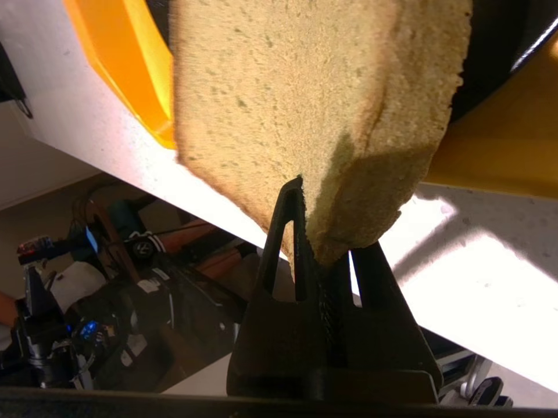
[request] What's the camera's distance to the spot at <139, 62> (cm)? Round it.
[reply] 28 centimeters
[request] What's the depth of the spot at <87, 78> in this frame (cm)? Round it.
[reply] 40 centimeters
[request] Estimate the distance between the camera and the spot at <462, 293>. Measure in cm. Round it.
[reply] 15 centimeters
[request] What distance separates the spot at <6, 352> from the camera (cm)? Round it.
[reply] 56 centimeters
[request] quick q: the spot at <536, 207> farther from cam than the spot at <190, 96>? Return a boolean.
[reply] False
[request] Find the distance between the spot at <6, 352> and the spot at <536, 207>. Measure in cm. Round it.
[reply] 70 centimeters
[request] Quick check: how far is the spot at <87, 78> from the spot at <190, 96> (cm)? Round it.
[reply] 30 centimeters
